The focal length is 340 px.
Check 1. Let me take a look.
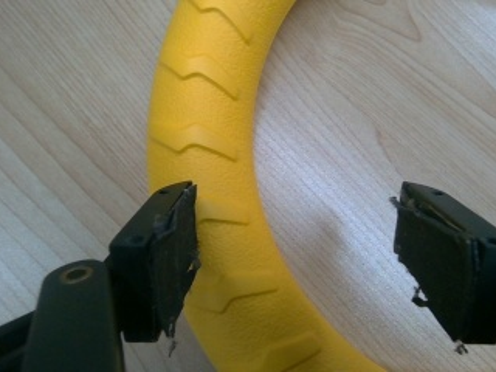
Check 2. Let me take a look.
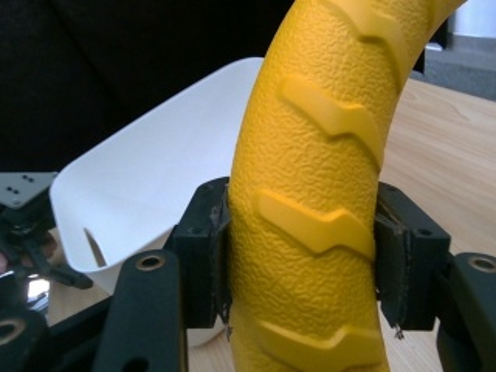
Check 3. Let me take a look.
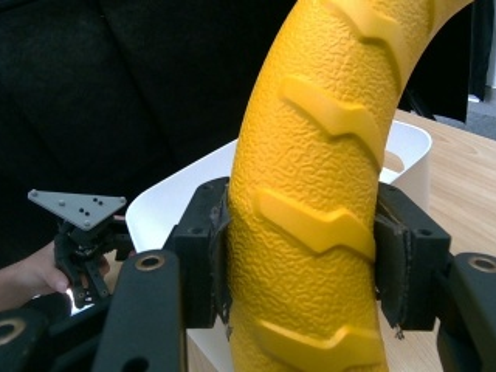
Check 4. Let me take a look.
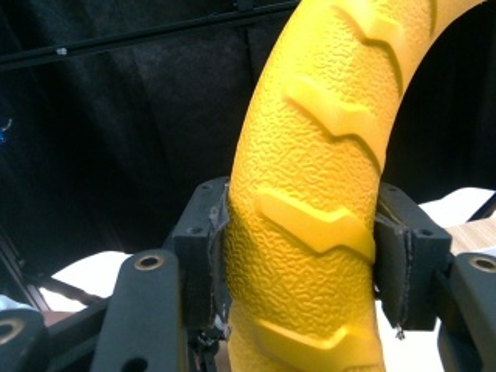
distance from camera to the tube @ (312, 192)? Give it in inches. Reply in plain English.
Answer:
It's 3.0 inches away.
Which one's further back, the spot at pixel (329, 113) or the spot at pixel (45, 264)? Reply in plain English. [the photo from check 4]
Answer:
The more distant is the spot at pixel (45, 264).
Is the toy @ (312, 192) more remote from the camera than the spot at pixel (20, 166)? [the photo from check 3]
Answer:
no
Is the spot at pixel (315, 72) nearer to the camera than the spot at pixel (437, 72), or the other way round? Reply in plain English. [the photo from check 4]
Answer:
It looks like the spot at pixel (315, 72) is nearer.
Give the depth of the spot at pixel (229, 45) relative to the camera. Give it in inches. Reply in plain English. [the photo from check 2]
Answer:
Maybe 55.4 inches.
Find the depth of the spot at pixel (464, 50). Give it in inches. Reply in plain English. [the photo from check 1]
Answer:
6.0 inches or so.
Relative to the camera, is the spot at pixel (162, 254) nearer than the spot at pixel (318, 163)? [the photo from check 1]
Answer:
yes
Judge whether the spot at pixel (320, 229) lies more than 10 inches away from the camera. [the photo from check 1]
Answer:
no
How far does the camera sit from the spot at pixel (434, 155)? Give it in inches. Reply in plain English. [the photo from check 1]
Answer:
I'd estimate 5.8 inches.
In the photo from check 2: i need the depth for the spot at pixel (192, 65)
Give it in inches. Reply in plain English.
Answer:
54.4 inches.
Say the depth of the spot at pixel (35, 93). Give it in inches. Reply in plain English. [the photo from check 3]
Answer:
Roughly 44.3 inches.
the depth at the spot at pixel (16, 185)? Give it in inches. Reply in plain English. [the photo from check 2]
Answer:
14.7 inches, roughly.
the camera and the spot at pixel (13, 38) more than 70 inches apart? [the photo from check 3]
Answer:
no
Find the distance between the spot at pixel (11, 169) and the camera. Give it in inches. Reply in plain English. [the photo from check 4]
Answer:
About 50.2 inches.
